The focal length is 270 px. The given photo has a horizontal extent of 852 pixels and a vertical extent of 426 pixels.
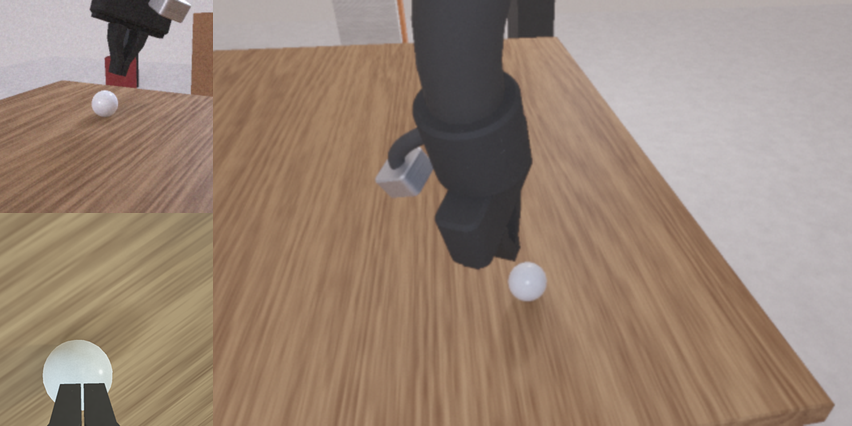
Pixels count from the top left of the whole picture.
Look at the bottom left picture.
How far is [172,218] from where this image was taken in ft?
0.551

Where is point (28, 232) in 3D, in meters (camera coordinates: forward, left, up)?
(0.135, 0.040, 0.044)

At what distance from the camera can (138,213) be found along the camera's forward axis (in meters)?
0.157

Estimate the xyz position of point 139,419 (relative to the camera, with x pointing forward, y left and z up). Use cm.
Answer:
(22.2, -2.6, -8.0)

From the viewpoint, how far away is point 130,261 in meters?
0.166

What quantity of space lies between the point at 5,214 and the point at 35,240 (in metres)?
0.019

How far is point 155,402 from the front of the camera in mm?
222

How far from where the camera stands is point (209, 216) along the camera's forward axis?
0.179 meters

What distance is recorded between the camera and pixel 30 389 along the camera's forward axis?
169 millimetres

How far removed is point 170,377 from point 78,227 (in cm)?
13.6

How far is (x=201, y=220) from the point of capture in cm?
17.7

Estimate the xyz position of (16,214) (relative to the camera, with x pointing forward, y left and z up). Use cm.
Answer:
(13.0, 4.4, 5.2)

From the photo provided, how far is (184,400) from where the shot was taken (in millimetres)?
236

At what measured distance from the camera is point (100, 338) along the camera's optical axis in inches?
6.99
